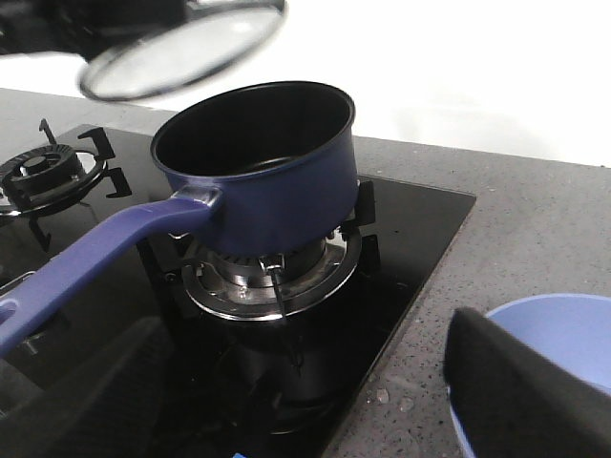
**Question:** To spot the light blue bowl at x=565, y=328 near the end of an edge-to-edge sweep of the photo, should the sweep begin at the left or right edge?
A: right B: left
**Answer:** B

**Question:** Would a gripper nudging the handle at x=29, y=304 straight to the image's vertical midline push it right or left?
A: right B: left
**Answer:** A

